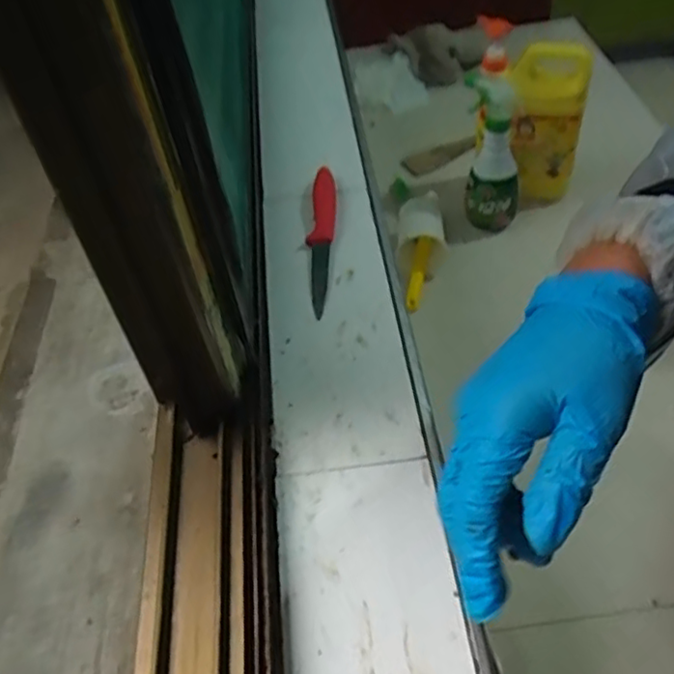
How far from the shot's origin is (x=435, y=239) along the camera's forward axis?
103.5cm

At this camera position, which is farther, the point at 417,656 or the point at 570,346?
the point at 417,656

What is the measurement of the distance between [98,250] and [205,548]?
18.4 cm

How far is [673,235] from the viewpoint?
1.032 ft

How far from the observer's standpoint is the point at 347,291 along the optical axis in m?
0.57

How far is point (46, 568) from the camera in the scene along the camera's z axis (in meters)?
0.42

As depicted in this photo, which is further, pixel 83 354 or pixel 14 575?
pixel 83 354

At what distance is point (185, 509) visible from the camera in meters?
0.42

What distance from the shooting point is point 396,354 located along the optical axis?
0.51 metres

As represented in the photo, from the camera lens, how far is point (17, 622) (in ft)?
1.32

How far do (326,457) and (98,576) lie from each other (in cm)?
15.9

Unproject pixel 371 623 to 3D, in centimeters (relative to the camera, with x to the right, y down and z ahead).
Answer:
(1.9, 15.9, 37.8)

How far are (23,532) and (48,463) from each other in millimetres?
53

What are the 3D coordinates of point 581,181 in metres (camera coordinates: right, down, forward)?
(0.380, -0.242, 1.055)

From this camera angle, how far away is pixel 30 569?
42.2 cm

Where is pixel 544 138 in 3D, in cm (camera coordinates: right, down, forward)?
(31.4, -30.1, 102.9)

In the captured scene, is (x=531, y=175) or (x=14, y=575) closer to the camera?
(x=14, y=575)

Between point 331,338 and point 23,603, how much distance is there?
0.27 meters

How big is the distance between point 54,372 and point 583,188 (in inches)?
33.07

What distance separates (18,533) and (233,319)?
19.4 cm

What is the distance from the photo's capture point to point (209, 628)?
37.1cm

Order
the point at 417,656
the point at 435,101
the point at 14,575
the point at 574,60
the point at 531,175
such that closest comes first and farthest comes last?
the point at 417,656
the point at 14,575
the point at 574,60
the point at 531,175
the point at 435,101

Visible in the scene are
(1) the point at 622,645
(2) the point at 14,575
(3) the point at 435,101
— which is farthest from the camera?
(3) the point at 435,101
